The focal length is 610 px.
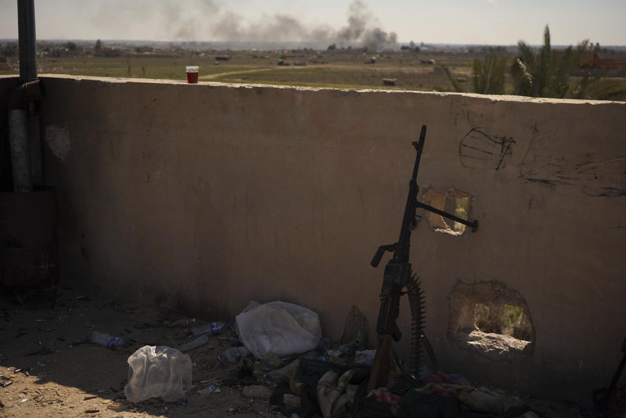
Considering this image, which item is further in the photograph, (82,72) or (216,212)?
(82,72)

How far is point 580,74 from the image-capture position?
44.5m

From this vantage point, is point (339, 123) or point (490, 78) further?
point (490, 78)

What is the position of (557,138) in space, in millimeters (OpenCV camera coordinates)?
(1539, -442, 3828)

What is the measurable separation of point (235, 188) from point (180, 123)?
2.50 feet

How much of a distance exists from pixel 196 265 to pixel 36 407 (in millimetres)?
1795

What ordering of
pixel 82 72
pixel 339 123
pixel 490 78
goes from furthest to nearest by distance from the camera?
pixel 490 78 > pixel 82 72 > pixel 339 123

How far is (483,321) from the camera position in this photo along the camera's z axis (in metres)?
6.17

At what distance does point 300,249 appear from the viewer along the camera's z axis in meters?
4.89

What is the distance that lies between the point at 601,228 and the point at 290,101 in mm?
2397

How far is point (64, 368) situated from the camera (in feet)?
15.2

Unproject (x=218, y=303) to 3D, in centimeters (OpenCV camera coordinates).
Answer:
(-83, 83, 538)

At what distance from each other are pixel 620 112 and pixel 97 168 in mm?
4439

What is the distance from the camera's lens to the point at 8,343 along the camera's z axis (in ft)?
16.4

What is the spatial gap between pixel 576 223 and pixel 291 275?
221 centimetres

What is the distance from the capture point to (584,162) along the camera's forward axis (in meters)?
3.77

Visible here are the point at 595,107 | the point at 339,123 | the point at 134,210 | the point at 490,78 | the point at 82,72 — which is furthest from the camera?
the point at 490,78

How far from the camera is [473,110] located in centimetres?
407

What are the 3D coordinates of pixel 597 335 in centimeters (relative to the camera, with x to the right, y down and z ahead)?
(181, 80, 386)

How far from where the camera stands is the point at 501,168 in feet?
13.2

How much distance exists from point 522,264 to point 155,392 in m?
2.60

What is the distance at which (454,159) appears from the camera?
163 inches
